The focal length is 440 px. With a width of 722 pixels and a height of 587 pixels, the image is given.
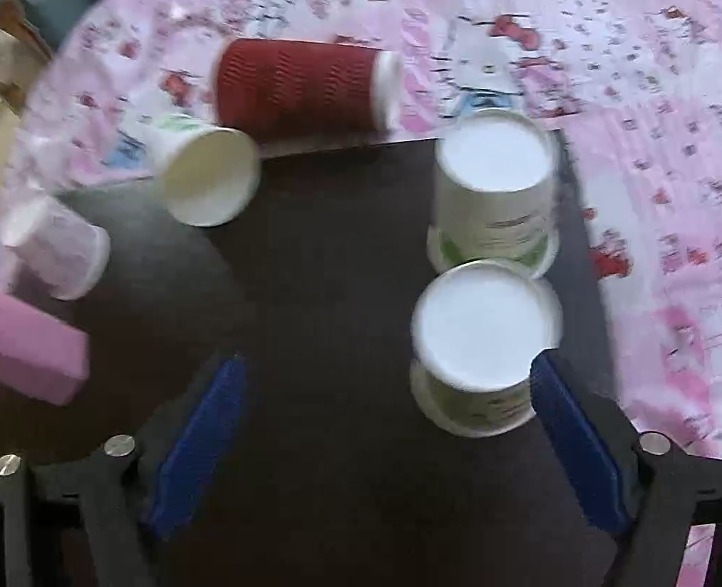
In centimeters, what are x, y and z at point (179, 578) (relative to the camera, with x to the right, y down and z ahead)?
(-10.8, 17.1, 20.3)

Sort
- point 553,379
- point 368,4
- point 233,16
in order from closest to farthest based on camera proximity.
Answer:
point 553,379 < point 368,4 < point 233,16

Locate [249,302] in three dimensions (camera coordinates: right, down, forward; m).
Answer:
(-0.070, 0.006, 0.269)

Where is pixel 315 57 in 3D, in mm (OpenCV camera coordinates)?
(-33, -159, 268)

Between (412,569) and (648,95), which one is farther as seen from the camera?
(648,95)

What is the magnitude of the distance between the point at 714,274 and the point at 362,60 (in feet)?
0.86

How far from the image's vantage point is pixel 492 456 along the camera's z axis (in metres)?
0.20

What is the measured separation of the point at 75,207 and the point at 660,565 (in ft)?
1.50

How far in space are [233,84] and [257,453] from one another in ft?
0.78

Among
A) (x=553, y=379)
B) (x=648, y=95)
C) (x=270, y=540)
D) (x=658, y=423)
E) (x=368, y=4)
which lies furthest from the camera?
(x=368, y=4)

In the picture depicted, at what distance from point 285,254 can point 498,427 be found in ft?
0.54

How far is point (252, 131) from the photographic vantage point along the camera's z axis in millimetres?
297

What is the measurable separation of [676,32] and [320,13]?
35.5 cm

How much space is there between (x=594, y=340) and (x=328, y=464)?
0.15m

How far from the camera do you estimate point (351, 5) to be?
379 millimetres

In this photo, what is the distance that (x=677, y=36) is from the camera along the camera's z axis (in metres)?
0.26

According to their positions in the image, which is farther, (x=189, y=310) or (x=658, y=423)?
(x=189, y=310)

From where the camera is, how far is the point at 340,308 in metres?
0.25

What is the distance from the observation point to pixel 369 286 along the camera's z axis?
0.837 feet

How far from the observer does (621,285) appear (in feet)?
0.71

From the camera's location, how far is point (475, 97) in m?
0.30

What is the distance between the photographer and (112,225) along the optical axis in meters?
0.33

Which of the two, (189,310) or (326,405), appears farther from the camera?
(189,310)
